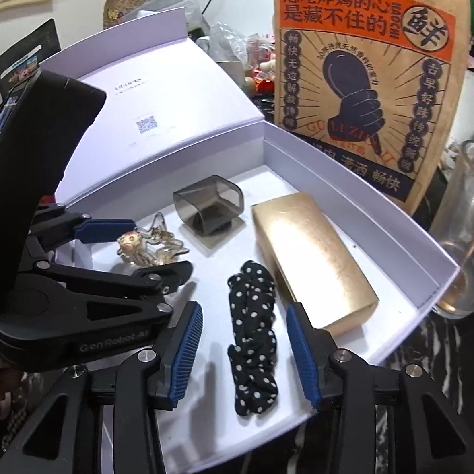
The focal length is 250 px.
How far is the smoky plastic case at (x=211, y=205) from the open lilac box at (x=390, y=205)? [m] -> 0.131 m
How far is the bear charm at (x=147, y=247) from the brown printed paper bag at (x=366, y=76)? [m] -> 0.215 m
How far is the gold box at (x=310, y=253) from the black polka-dot scrunchie at (x=254, y=334)? [m] -> 0.058 m
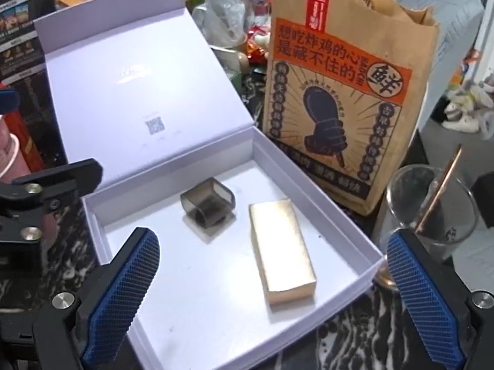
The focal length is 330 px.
How far is the gold bar at (x=282, y=251) from the copper straw at (x=439, y=191)? [m] -> 0.158 m
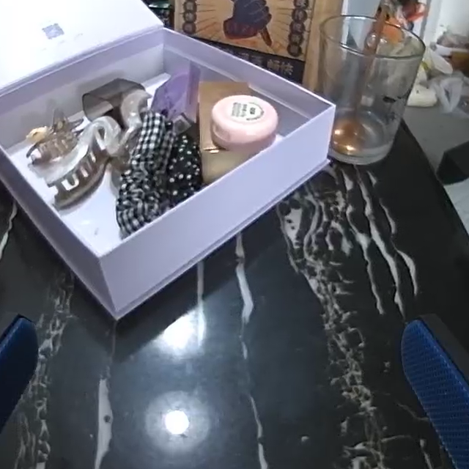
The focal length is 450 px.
How far is the pink round tin at (x=245, y=122) from the black marble table at (x=230, y=453)? [m] -> 0.217 m
